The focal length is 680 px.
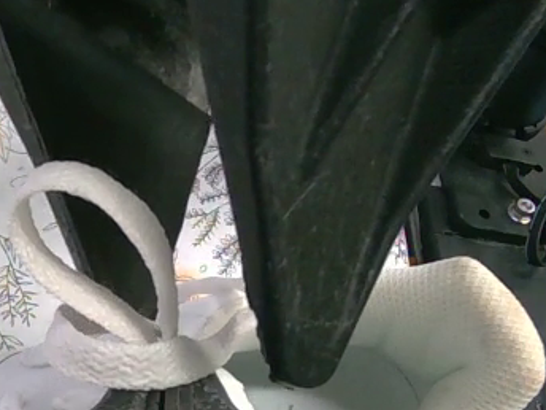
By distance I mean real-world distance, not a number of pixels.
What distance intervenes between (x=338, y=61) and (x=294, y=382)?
0.155ft

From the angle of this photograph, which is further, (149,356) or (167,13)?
(167,13)

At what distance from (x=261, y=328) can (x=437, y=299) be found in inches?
4.56

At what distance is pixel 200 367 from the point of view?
116 millimetres

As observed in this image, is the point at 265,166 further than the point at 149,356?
No

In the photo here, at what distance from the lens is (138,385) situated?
0.355 ft

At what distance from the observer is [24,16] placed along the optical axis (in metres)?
0.120

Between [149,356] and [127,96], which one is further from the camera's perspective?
[127,96]

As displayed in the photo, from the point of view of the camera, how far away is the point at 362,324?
22.8 centimetres

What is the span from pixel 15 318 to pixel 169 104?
0.173 m

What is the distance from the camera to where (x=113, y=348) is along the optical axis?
11.1cm

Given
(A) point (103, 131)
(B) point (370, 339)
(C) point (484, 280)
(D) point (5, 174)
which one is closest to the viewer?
(A) point (103, 131)

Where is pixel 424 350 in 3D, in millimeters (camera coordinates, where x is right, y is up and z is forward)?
(46, -45, 215)

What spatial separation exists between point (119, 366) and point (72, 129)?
47 mm

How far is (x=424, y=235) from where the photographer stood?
0.371m

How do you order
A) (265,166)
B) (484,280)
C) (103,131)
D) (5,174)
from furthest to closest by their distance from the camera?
1. (5,174)
2. (484,280)
3. (103,131)
4. (265,166)

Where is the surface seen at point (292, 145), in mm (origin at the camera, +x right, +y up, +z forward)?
(2, 8, 94)

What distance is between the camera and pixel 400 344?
0.223 meters

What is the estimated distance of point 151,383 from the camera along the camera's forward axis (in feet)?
0.357

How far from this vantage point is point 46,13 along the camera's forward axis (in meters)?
0.123

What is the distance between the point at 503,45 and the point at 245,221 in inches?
1.96

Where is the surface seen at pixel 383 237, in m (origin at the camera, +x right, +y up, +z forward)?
(0.017, -0.005, 0.112)

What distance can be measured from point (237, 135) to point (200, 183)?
26.4cm
